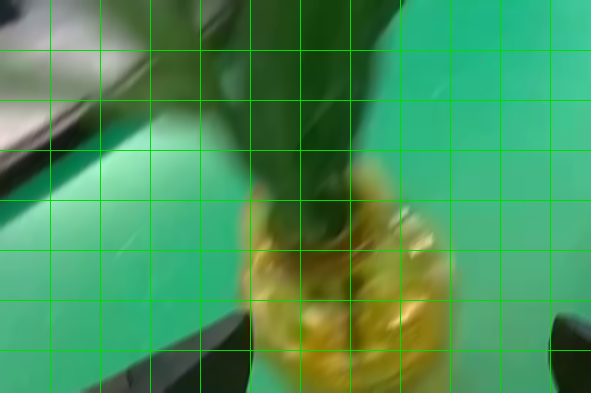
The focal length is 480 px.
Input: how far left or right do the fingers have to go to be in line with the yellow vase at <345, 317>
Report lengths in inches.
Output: 0.4 inches to the left
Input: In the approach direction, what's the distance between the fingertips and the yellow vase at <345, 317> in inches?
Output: 0.7 inches
